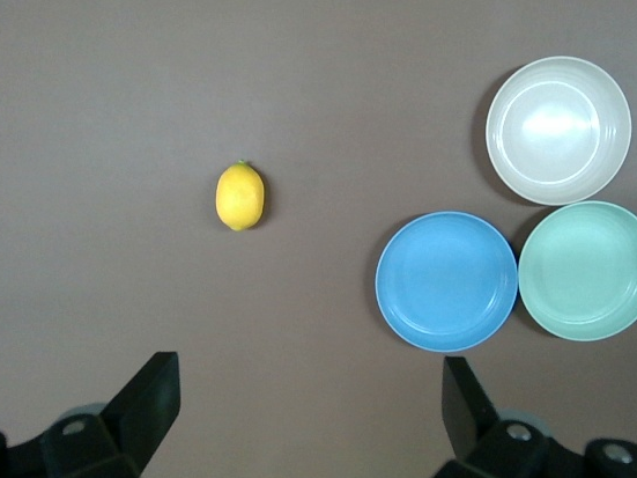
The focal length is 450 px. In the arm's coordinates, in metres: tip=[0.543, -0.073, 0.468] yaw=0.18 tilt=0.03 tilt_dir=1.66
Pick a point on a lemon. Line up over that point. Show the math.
Lemon: at (239, 191)
Spot straight below the gripper: (332, 232)
Error right in the image ≈ -0.114 m
Error up in the image ≈ 0.061 m
Image right, in the arm's axes = (cos(yaw), sin(yaw)) = (cos(0.18), sin(0.18)) = (0.984, 0.179)
Image up, in the arm's axes = (-sin(yaw), cos(yaw)) = (-0.179, 0.984)
Move = error right · image right + error up · image up = -0.114 · (0.984, 0.179) + 0.061 · (-0.179, 0.984) = (-0.123, 0.040) m
Goal = tip + move = (0.543, -0.073) + (-0.123, 0.040) = (0.420, -0.033) m
Distance to move = √((-0.123)² + 0.040²) = 0.129 m
Already lined up (within 0.02 m)? 0.129 ≥ 0.02, so no
